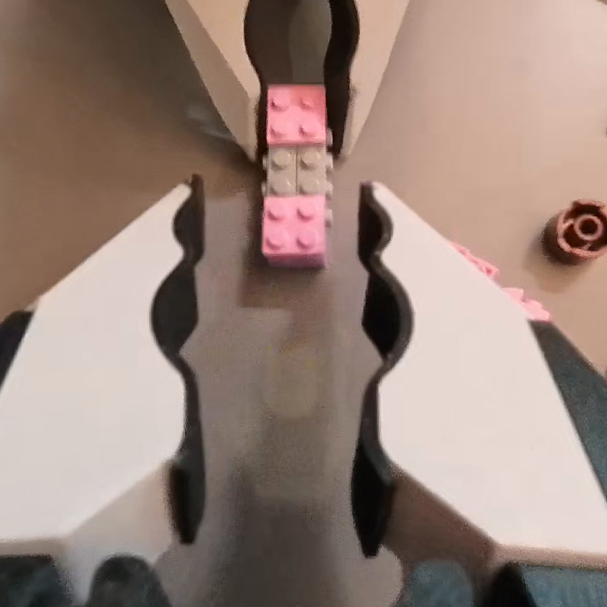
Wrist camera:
the assembly located at [297, 172] camera depth (millimeters): 168
distance between the spot at pixel [121, 279] and the assembly located at [297, 172] (millimeters): 82
the spot at pixel [545, 524] depth (from camera) (millimeters): 68
the spot at pixel [121, 279] z-depth (millimeters): 99
the spot at pixel [300, 20] distance from lens (millimeters): 186
the spot at pixel [601, 202] distance from lens (millimeters): 173
depth reading for the spot at pixel [308, 595] (millimeters): 169
